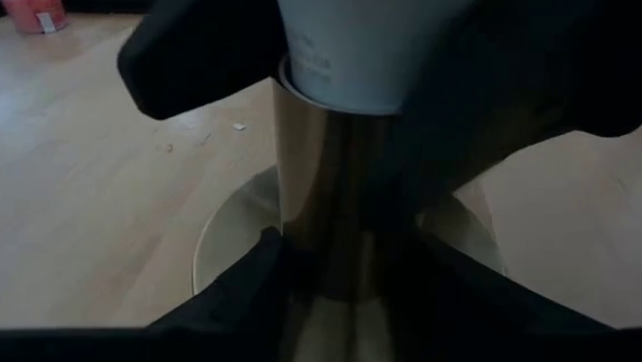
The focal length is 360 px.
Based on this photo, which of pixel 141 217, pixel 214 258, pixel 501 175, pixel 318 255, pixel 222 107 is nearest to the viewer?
pixel 318 255

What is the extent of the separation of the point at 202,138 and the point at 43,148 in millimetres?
76

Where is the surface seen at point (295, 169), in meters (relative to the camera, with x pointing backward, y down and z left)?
(-0.080, -0.003, 0.006)

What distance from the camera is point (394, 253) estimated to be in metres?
0.09

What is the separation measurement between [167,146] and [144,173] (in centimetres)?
2.1

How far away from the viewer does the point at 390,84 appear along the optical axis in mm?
64

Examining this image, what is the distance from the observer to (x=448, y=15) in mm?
58

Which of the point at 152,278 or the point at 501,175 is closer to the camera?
the point at 152,278

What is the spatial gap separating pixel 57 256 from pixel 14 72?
0.20 m

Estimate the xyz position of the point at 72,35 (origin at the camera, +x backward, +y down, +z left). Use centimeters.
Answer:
(-30.4, -12.4, 21.2)

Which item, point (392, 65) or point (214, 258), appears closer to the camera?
point (392, 65)

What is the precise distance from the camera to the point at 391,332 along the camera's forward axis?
98 millimetres

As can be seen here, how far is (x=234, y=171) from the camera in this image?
0.16 metres

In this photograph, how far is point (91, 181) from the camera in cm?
15.2

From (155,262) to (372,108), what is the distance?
0.09 meters

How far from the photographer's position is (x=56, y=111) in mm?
199

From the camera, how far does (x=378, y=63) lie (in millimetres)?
62

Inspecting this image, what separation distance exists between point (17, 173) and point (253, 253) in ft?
0.45

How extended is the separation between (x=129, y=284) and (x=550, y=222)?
0.483 ft

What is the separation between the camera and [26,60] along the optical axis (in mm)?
261

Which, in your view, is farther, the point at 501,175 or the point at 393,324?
the point at 501,175

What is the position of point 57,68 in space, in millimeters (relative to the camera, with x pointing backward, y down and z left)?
(-248, -79, 183)

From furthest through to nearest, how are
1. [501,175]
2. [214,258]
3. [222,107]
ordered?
1. [222,107]
2. [501,175]
3. [214,258]
